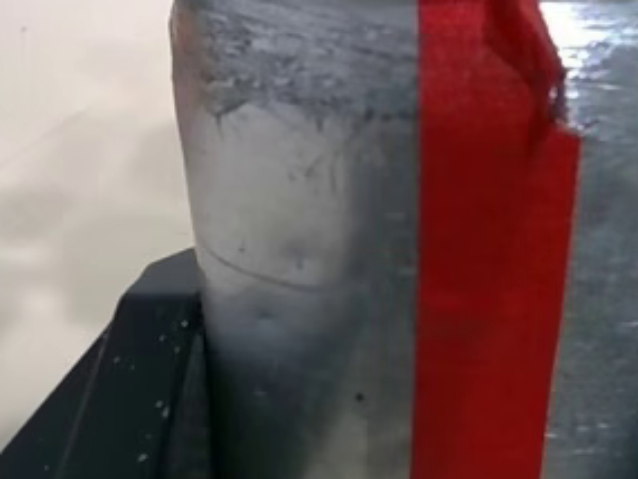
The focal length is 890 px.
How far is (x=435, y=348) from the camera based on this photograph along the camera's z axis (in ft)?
0.201

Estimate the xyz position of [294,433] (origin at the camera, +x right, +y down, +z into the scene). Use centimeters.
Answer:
(-0.2, 1.5, 6.9)

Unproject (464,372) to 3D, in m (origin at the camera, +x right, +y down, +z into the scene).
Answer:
(0.010, 0.009, 0.062)

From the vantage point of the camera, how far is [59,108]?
17.46 inches

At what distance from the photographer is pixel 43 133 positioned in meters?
0.422

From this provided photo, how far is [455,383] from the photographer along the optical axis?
6.2 centimetres

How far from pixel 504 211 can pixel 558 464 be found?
21mm

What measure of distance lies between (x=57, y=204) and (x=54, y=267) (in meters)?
0.046

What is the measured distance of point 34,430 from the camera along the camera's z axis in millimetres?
67

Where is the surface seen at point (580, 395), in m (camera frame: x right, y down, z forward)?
(0.019, 0.011, 0.063)

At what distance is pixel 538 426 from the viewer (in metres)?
0.063

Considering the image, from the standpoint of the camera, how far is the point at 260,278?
0.214 ft

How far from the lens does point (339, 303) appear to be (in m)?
0.062

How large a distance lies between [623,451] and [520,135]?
0.090 feet

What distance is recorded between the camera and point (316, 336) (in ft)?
0.210

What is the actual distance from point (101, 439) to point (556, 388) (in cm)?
3.3
